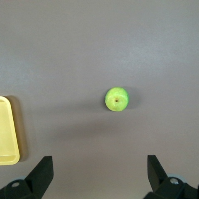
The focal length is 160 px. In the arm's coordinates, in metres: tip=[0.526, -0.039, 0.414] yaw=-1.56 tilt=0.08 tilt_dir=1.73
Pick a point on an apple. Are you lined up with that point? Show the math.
Apple: at (117, 99)
Going straight down, the gripper lands at: (115, 104)
Gap right in the image ≈ 0.004 m
Gap up in the image ≈ 0.017 m
Image right, in the arm's axes = (cos(yaw), sin(yaw)) = (cos(-1.56), sin(-1.56)) = (0.011, -1.000)
Image up, in the arm's axes = (-sin(yaw), cos(yaw)) = (1.000, 0.011)
Move = gap right × image right + gap up × image up = 0.004 × (0.011, -1.000) + 0.017 × (1.000, 0.011) = (0.017, -0.004) m
Goal = tip + move = (0.526, -0.039) + (0.017, -0.004) = (0.543, -0.043) m
Length of the move = √(0.017² + (-0.004)²) = 0.017 m
Lined up (within 0.02 m)? 0.017 < 0.02, so yes
